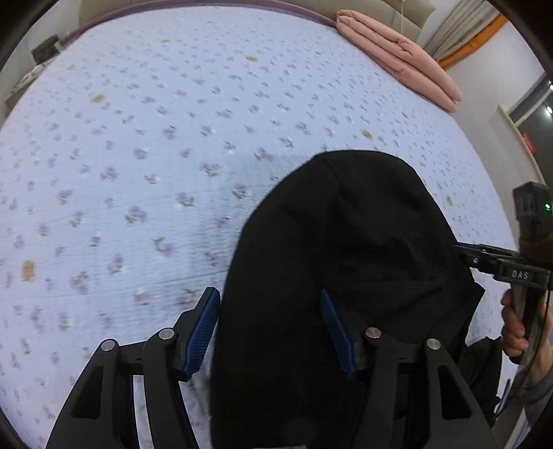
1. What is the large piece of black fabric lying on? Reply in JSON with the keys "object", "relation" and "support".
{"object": "black fabric", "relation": "on", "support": "white sheet with a small floral print"}
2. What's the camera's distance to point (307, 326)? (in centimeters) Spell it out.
Twelve centimetres
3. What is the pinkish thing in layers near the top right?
Folded pink fabric
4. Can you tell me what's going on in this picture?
A piece of black fabric lies spread on a pale sheet with small purple flowers, with black gripper fingers in front of it and a hand holding another black gripper device at the right edge.
